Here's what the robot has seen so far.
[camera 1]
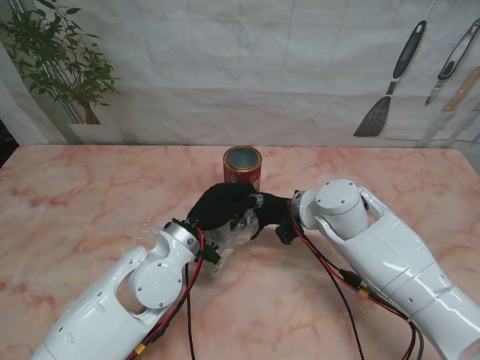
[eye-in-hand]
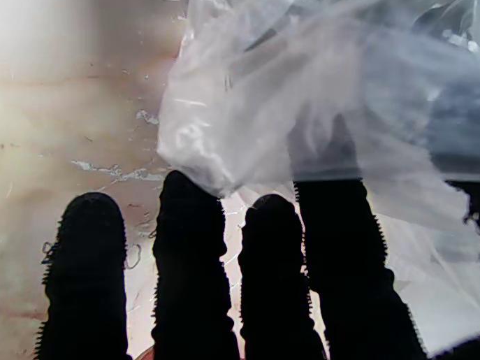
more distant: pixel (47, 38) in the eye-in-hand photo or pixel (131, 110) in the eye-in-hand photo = pixel (131, 110) in the eye-in-hand photo
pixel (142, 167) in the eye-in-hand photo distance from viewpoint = 259 mm
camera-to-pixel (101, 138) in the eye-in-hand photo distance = 231 mm
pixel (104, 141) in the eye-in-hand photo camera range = 233 mm
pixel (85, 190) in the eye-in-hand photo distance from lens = 222 mm
